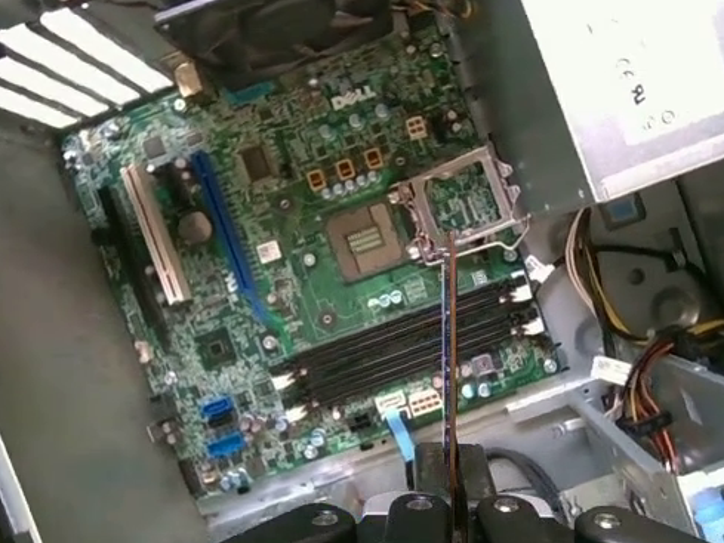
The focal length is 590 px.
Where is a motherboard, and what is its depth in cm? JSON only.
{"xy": [271, 219], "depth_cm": 36.0}
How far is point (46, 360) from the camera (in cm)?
28.8
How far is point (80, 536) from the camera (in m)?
0.27
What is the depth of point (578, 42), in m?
0.21
